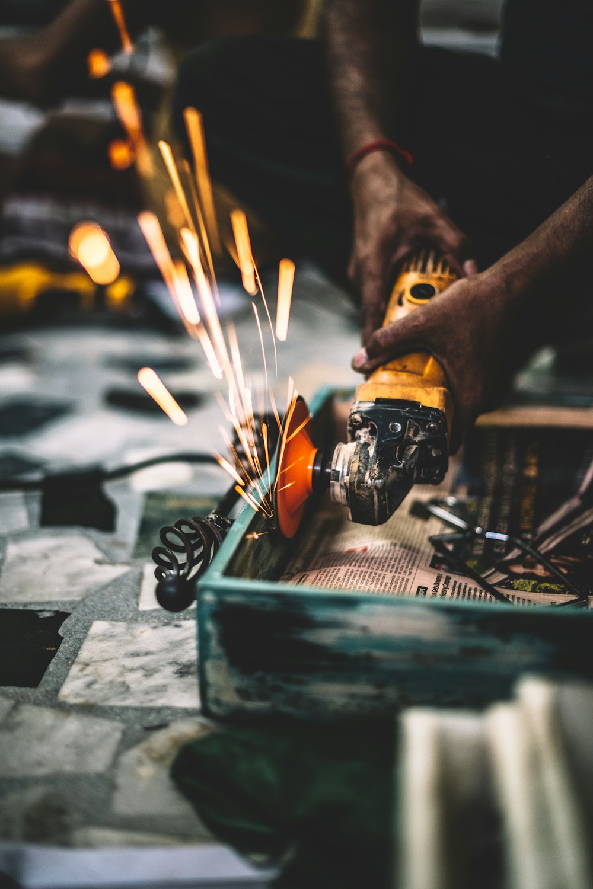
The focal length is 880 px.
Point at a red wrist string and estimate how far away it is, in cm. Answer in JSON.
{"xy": [376, 147], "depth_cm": 83.2}
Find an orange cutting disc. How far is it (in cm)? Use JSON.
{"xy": [293, 472], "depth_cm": 67.8}
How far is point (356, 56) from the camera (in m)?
0.904
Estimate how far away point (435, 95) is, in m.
0.958
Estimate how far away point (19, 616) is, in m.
0.719
